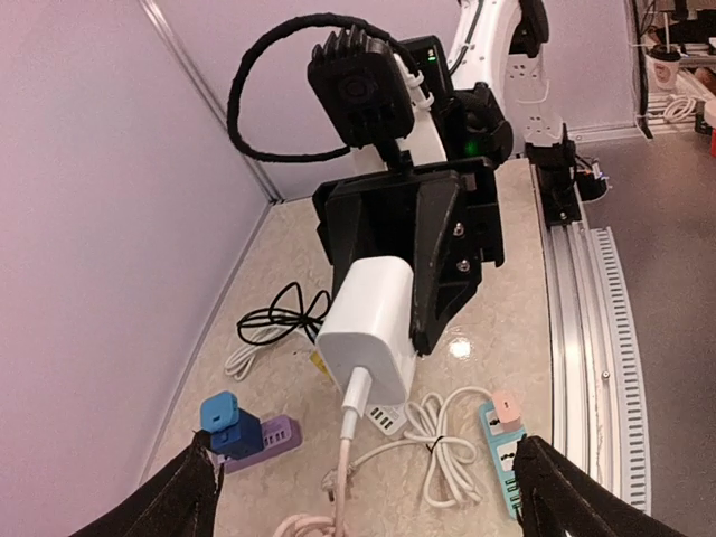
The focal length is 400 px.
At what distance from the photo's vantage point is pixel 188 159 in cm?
88.2

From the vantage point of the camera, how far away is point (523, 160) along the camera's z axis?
0.807m

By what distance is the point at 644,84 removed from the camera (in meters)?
0.633

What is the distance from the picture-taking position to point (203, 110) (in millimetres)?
930

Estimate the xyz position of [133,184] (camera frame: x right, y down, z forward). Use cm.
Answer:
(-48.0, -18.1, 73.5)

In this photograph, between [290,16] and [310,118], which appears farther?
[310,118]

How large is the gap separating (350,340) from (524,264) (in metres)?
0.571

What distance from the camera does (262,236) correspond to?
101.3 cm

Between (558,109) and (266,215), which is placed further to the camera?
(266,215)

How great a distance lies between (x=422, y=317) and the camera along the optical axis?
147mm

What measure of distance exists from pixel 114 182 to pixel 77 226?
0.422ft

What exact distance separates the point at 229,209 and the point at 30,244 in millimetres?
547

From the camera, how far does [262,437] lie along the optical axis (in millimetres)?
567

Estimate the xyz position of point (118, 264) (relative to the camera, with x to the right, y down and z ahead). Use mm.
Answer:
(-481, -9, 689)

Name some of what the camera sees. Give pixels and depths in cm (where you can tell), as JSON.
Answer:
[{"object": "cord", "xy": [355, 408]}, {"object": "teal strip", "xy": [503, 442], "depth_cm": 42.8}, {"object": "charger", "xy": [369, 319], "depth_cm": 13.1}]

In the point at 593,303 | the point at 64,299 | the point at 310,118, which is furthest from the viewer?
the point at 310,118

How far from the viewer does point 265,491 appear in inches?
20.95

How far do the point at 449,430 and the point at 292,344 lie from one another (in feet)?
1.115
